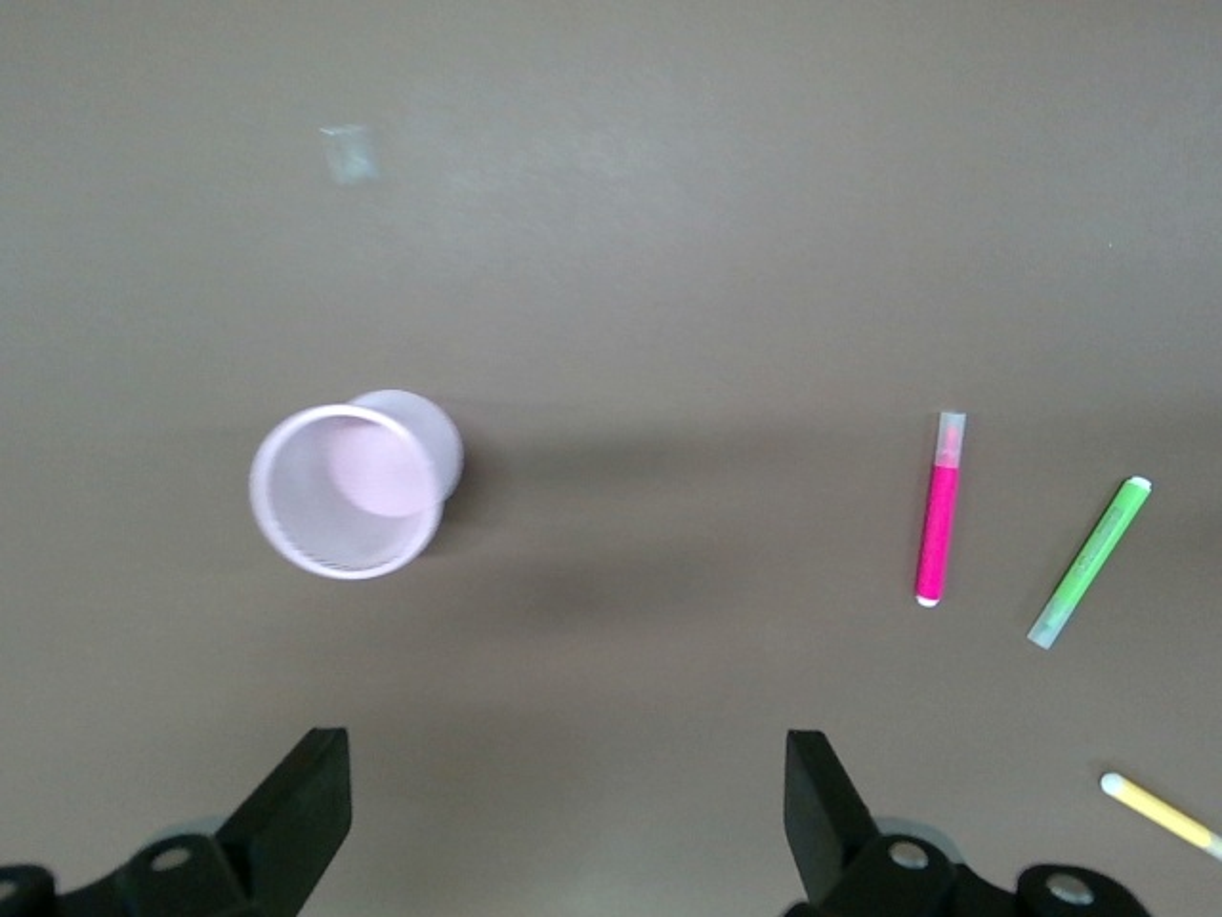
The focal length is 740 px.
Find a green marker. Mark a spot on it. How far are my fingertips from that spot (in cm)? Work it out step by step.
Where the fingertips would meet: pixel (570, 746), depth ≈ 16.4 cm
Green marker: pixel (1131, 495), depth ≈ 48.7 cm
Ahead = object depth - fingertip depth = 48.7 - 16.4 = 32.3 cm
Right of the fingertips ≈ 35.2 cm
Down from the fingertips ≈ -4.3 cm
Straight-line distance = √(ahead² + right² + down²) = √(32.3² + 35.2² + (-4.3)²) = 48.0 cm
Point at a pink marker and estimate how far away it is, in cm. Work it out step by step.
Position in the image: (944, 482)
Opposite edges: (927, 606), (953, 413)
Size in pixels = √((953 - 927)² + (606 - 413)²) = 195 px
True size ≈ 13.0 cm
Distance from the camera = focal length · true size / size in pixels = 740 · 13.0 / 195 = 49.3 cm
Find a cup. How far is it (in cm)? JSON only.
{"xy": [354, 478], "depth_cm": 43.7}
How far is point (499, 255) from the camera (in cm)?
43.7
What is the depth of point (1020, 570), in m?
0.504
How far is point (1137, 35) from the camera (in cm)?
43.3
